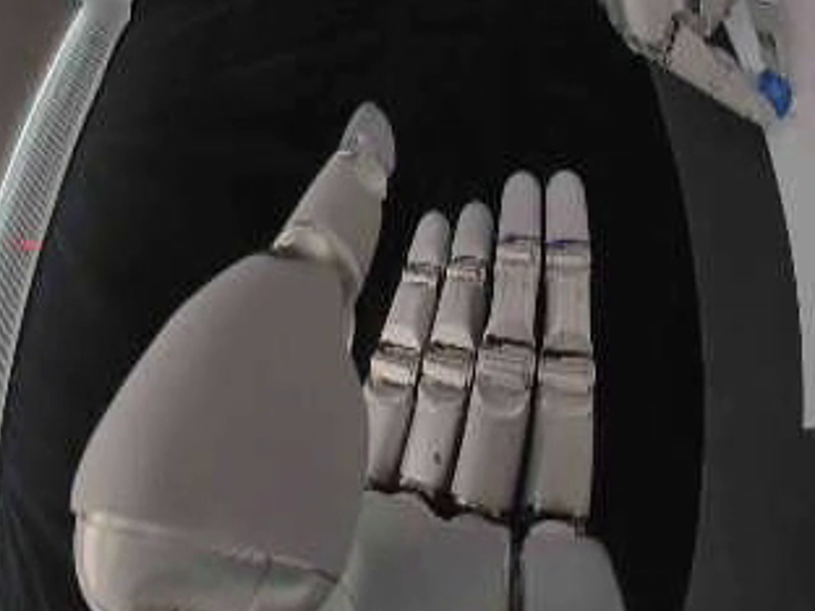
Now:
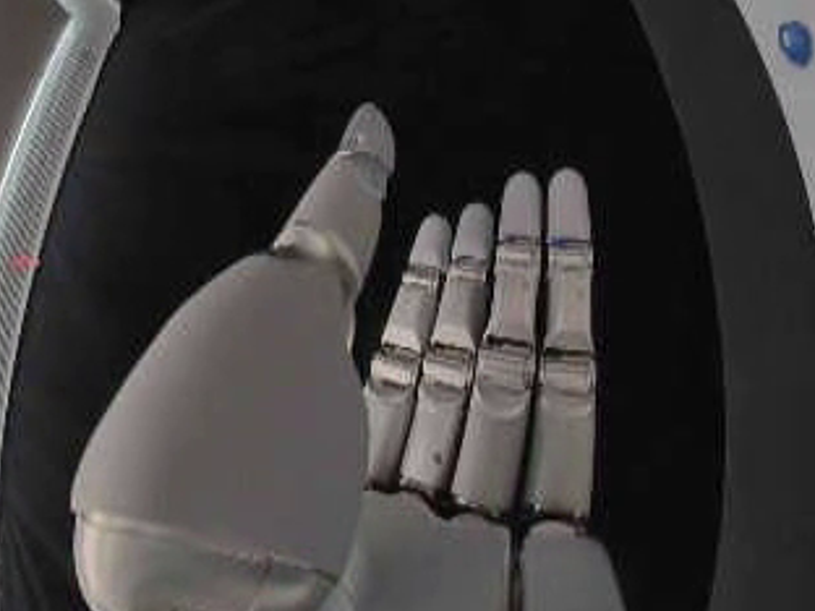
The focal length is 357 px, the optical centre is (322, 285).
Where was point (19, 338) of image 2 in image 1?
[21, 321]
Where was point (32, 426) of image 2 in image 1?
[32, 410]
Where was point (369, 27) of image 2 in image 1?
[379, 33]
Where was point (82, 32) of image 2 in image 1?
[93, 20]
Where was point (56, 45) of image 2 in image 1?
[66, 31]
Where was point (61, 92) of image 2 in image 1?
[70, 79]
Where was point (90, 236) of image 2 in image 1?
[95, 224]
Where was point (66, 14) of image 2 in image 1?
[78, 0]
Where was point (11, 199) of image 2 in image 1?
[17, 183]
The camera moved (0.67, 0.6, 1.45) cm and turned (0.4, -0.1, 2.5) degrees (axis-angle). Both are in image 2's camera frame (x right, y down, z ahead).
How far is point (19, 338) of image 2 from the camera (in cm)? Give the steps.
Same point in image 1: (21, 321)
Lens distortion: too large to triangulate
Estimated depth ≈ 106.5 cm
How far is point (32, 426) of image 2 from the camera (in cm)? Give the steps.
Same point in image 1: (32, 410)
Lens distortion: too large to triangulate
Estimated depth ≈ 87.8 cm
